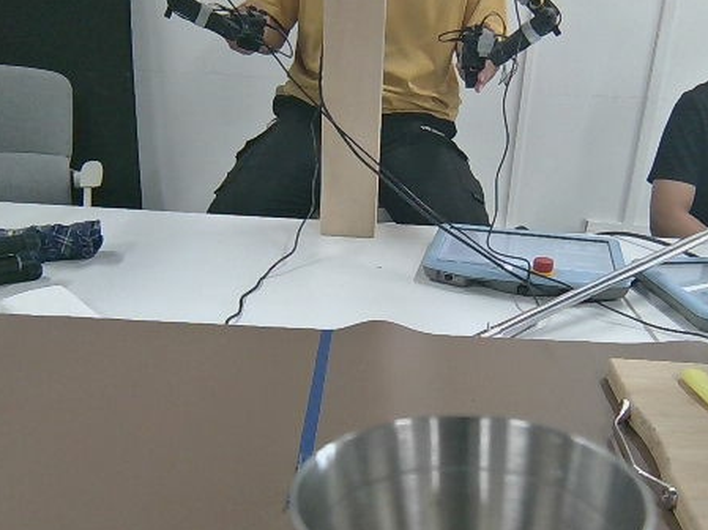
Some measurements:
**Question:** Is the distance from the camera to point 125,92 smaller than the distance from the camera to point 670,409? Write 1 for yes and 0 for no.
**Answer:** 0

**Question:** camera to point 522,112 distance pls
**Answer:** ~2.47 metres

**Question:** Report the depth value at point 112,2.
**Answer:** ~2.21 metres

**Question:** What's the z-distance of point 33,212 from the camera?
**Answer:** ~1.30 metres

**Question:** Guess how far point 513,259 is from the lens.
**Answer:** ~1.07 metres

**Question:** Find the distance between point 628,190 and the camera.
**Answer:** ~2.54 metres

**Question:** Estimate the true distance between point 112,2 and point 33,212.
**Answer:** ~1.14 metres

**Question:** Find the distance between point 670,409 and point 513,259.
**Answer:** ~0.57 metres

